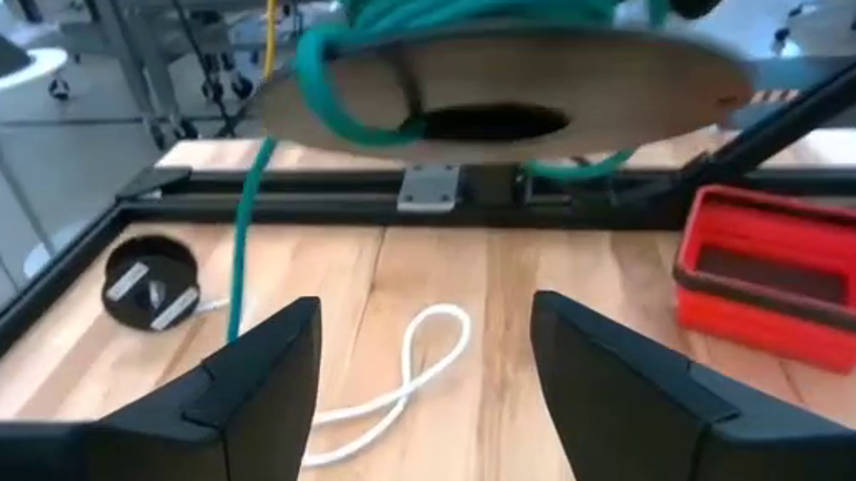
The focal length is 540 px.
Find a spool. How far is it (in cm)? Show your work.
Position in the image: (152, 295)
Edge pixels: (146, 331), (159, 235)
Size in the image = √((159 − 146)² + (331 − 235)²) = 97 px
Actual size ≈ 7.2 cm
Distance = focal length × actual size ÷ size in the image = 540 × 7.2 ÷ 97 = 40.1 cm
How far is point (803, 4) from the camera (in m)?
2.850
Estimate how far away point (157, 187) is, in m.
0.558
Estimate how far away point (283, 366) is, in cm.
8.0
